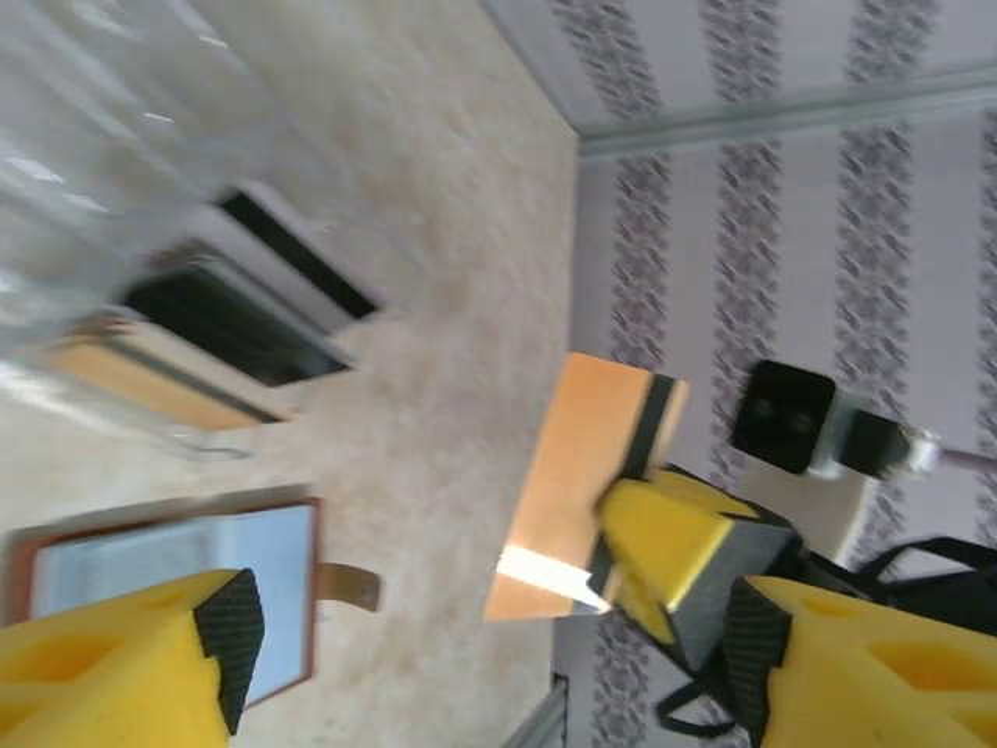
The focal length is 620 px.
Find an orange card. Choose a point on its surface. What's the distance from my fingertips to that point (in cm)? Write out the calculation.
Where the fingertips would meet: at (493, 603), depth ≈ 9.4 cm
Orange card: at (572, 452), depth ≈ 18.7 cm
Ahead = object depth − fingertip depth = 18.7 − 9.4 = 9.3 cm
Right of the fingertips ≈ 2.5 cm
Down from the fingertips ≈ -1.2 cm
Distance = √(ahead² + right² + down²) = √(9.3² + 2.5² + (-1.2)²) = 9.7 cm
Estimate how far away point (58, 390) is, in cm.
23.4
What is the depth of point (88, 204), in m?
0.241
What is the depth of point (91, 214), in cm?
24.2
